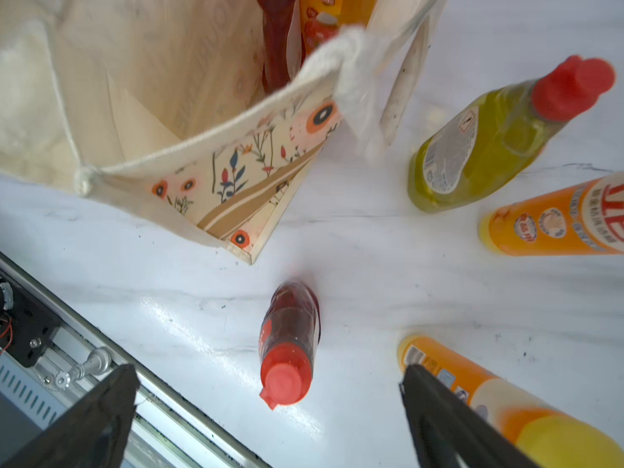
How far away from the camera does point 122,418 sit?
0.272ft

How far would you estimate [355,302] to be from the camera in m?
0.370

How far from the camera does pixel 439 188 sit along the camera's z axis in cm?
32.3

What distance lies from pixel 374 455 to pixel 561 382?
0.225 m

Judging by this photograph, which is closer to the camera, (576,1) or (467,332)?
(467,332)

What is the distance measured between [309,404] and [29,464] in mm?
340

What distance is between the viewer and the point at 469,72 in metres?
0.411

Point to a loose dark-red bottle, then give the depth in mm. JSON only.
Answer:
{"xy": [289, 330], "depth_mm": 197}

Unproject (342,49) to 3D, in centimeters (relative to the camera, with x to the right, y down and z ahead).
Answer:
(0.9, -5.6, 9.2)

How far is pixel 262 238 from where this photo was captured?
37.0 centimetres

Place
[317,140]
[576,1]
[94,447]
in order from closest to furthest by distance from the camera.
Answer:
[94,447] → [317,140] → [576,1]

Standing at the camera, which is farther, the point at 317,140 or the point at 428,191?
the point at 428,191

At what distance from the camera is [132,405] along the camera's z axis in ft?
0.294

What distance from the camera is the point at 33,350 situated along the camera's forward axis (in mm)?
329

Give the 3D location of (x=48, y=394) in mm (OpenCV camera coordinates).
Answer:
(-351, 200, 333)

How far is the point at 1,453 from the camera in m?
0.322

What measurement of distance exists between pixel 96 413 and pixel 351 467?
36.3cm

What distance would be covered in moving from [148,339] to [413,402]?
0.361 m
